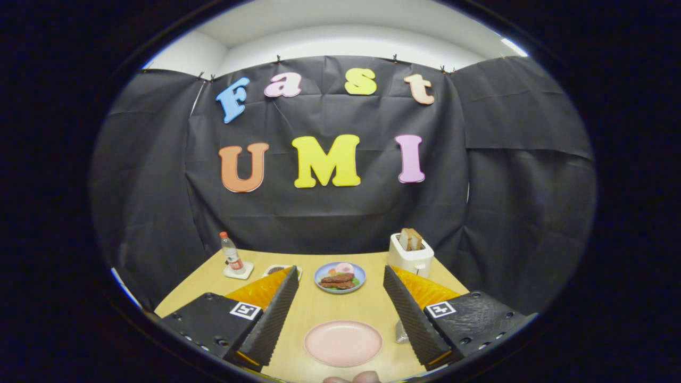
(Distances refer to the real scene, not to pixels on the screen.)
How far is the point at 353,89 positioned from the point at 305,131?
40.7 cm

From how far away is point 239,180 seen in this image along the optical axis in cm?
80.3

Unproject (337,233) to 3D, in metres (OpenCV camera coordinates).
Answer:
(-0.041, 0.237, 0.910)

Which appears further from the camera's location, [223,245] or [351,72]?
[351,72]

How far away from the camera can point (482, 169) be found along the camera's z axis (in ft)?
2.60

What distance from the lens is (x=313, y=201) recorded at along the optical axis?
878 mm

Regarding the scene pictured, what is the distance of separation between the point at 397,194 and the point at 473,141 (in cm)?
68.0

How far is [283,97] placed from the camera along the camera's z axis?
765 mm

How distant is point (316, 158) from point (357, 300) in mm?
753

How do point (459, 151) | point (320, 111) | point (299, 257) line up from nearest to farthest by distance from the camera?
point (299, 257), point (320, 111), point (459, 151)

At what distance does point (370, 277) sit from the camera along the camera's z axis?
0.60 m

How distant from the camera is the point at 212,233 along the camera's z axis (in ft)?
2.68

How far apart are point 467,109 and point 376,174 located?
0.86 metres

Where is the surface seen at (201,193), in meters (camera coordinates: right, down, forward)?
(-0.867, -0.015, 0.757)

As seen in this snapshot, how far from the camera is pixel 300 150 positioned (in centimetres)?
83.7

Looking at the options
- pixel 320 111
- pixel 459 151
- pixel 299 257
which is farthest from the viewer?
pixel 459 151

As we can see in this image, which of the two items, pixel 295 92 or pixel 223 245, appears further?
pixel 295 92

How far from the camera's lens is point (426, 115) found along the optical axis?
869mm

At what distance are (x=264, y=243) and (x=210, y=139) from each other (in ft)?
2.61

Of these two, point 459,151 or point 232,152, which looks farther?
point 459,151

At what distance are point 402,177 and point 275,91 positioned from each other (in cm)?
93.2

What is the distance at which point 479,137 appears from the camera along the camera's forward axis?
29.88 inches

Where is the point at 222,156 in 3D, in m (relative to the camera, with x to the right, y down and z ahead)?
(-0.703, -0.258, 0.766)
